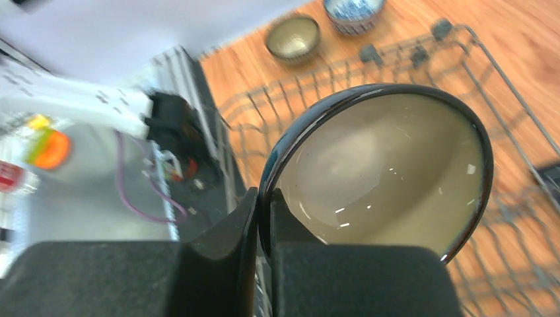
Along the viewing direction, how far away is the round dark teal-blue ceramic bowl near 389,172?
(A) 0.12 m
(B) 0.04 m
(C) 0.07 m
(D) 0.19 m
(D)
In this picture, how far from the camera is the spot at pixel 387,167?
(A) 0.06 m
(B) 0.11 m
(C) 0.19 m
(D) 0.04 m
(C)
Say which is nearer to the lens: the spot at pixel 17,209 or the spot at pixel 263,209.
(A) the spot at pixel 17,209
(B) the spot at pixel 263,209
(B)
depth of the spot at pixel 491,88
(A) 2.19 m
(B) 1.03 m
(C) 0.48 m
(C)
If you measured straight from the spot at pixel 263,209 to the round dark teal-blue ceramic bowl near 389,172 with a ruler, what would you get?
(A) 0.02 m
(B) 0.23 m
(C) 0.05 m
(D) 0.11 m
(D)
In this picture, how far from the camera is the spot at pixel 473,236?
(A) 0.40 m
(B) 0.26 m
(C) 0.17 m
(D) 0.11 m
(A)
